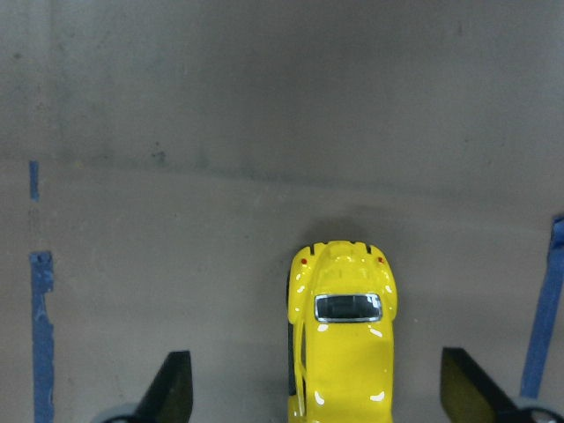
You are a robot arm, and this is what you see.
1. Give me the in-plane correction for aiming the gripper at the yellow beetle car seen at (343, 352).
Right by 0.4 inches, up by 0.2 inches.
